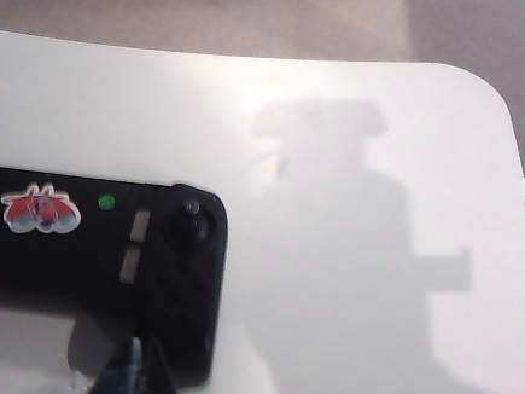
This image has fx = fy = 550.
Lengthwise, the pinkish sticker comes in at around 0.043 metres.
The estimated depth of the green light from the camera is 0.328 metres.
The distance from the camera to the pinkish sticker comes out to 0.324 metres.
